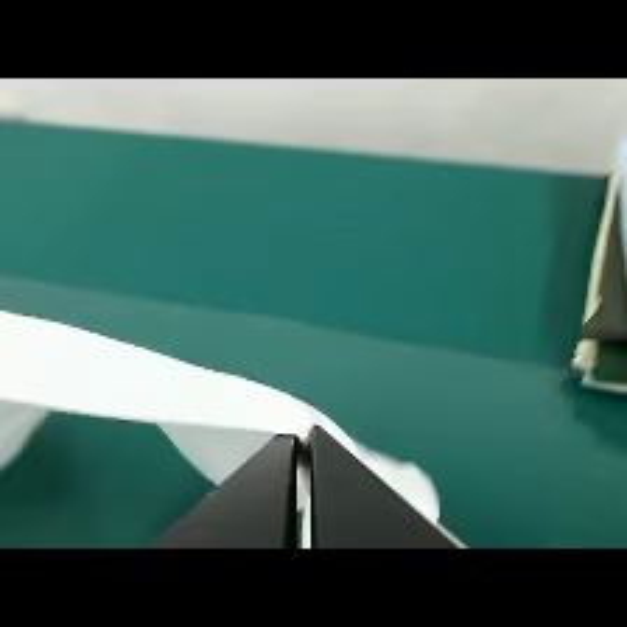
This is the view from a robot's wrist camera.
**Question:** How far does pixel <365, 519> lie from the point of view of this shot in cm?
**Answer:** 11.5

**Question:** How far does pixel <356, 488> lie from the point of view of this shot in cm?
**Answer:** 12.8

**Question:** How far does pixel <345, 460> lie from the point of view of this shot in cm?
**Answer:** 14.3

